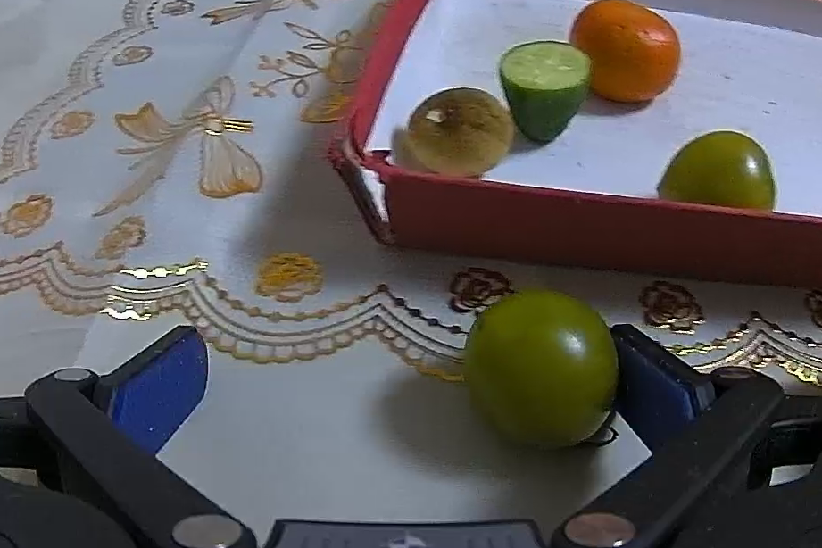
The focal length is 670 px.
Question: The tray at <810, 62> would vanish from the frame earliest under a pan in which direction, right or left?
[1] right [2] left
Answer: [2]

Question: Is it true that the part of the tray at <810, 62> is anywhere but the right half of the image?
[1] no [2] yes
Answer: [1]

